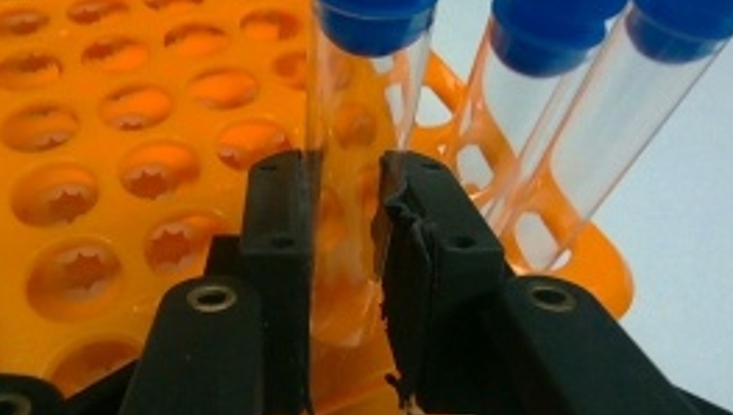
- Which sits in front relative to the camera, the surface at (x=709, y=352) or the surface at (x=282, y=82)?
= surface at (x=282, y=82)
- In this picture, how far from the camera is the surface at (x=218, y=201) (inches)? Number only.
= 5
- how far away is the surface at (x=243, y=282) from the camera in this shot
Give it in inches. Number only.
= 3
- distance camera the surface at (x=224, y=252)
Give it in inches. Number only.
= 3
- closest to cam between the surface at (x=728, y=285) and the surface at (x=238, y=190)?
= surface at (x=238, y=190)
